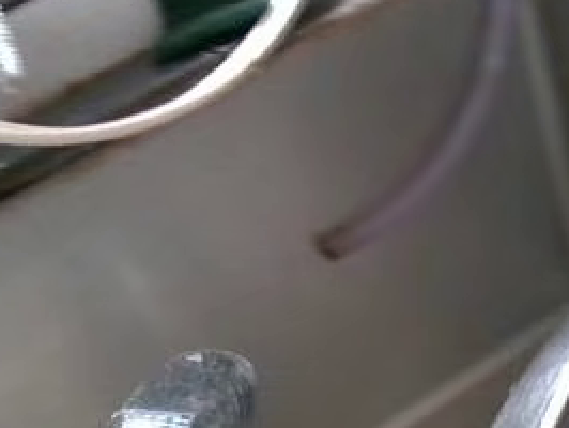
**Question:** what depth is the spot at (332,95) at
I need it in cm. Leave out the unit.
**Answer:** 40.2

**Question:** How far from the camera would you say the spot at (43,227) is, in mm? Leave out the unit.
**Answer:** 367

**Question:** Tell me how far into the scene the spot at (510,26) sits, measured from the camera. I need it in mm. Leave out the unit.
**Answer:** 416

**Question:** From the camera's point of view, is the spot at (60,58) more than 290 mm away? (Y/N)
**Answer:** Y

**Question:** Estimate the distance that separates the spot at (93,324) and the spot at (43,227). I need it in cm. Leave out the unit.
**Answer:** 5.1

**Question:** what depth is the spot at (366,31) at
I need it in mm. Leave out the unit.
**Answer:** 400

